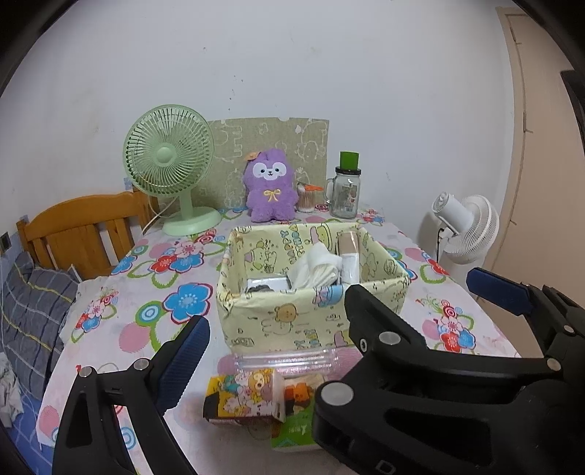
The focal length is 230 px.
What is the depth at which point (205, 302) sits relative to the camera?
0.316 meters

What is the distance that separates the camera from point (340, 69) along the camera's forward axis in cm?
50.7

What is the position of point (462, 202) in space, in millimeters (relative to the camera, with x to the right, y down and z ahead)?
(667, -211, 696)

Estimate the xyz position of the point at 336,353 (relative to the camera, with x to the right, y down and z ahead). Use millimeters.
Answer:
(48, 115, 243)

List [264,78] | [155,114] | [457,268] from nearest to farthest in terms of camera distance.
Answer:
1. [155,114]
2. [264,78]
3. [457,268]

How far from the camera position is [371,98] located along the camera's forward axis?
567 mm

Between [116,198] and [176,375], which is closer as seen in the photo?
[176,375]

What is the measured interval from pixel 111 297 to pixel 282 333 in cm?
32.4

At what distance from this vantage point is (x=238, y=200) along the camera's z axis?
679mm

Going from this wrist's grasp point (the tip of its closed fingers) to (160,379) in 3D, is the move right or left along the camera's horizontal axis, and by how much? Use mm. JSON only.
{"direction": "left", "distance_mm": 49}

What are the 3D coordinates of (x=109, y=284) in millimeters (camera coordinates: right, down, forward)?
(-364, 57, 330)

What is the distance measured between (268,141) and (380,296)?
57.1cm

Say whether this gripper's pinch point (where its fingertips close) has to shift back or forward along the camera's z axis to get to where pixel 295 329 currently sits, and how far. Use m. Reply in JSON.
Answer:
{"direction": "forward", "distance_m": 0.083}

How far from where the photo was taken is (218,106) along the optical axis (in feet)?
1.713

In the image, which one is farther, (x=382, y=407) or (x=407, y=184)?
(x=407, y=184)

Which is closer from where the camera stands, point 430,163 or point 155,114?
point 155,114

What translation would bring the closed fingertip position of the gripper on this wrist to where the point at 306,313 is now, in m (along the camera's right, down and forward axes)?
(0.011, 0.018, 0.072)

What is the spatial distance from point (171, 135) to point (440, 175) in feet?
3.036

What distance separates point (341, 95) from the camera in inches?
21.88

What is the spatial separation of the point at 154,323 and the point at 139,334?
3.0cm

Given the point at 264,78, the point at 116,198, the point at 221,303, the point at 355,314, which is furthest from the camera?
the point at 116,198

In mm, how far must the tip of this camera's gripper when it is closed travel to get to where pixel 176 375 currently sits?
76

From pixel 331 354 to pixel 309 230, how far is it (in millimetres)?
174

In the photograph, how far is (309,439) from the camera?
13.5 cm

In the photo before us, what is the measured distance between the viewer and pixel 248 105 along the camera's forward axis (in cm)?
53.7

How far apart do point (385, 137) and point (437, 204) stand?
29.9 cm

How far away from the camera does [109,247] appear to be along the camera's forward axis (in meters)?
0.643
